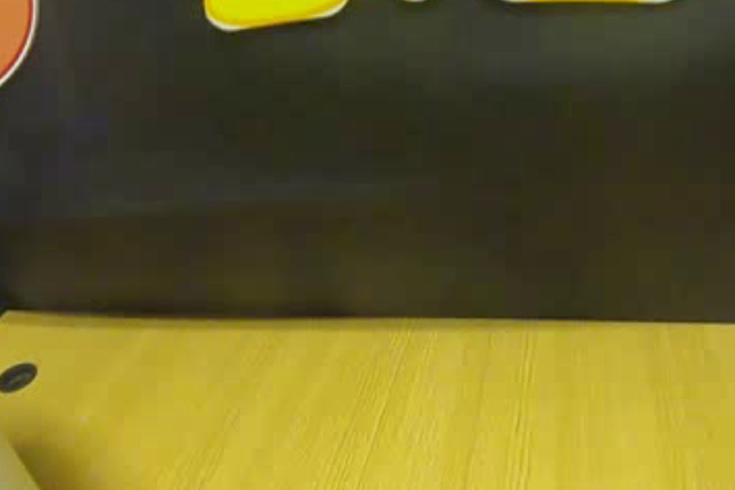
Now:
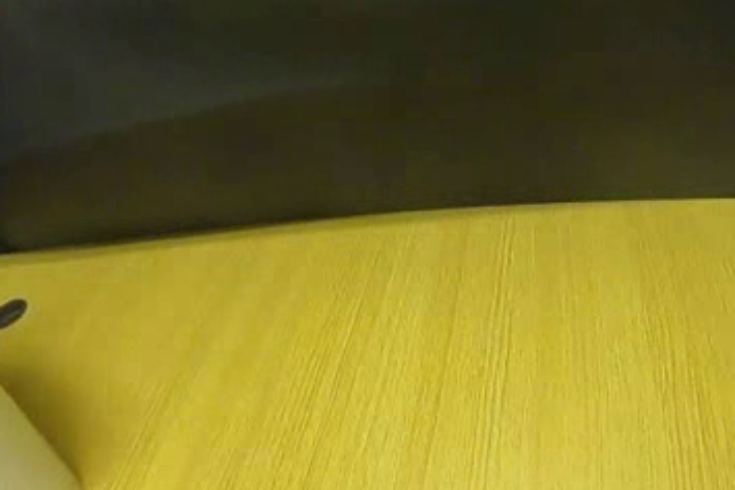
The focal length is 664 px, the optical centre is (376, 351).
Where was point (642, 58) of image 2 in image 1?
[682, 185]
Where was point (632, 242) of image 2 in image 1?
[649, 361]
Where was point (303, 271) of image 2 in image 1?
[325, 367]
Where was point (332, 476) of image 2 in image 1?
out of view
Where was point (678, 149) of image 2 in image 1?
[702, 272]
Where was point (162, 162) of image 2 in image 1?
[194, 243]
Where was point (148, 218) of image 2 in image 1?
[171, 295]
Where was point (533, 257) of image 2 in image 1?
[553, 370]
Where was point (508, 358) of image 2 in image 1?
[527, 474]
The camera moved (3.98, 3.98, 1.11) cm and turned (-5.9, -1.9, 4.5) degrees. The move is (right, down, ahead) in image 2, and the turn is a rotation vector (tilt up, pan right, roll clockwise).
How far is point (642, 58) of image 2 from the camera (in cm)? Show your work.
Same point in image 1: (682, 185)
Lens distortion: too large to triangulate
Estimated depth ≈ 44.6 cm
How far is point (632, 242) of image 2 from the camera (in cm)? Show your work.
Same point in image 1: (649, 361)
Lens distortion: too large to triangulate
Estimated depth ≈ 55.0 cm
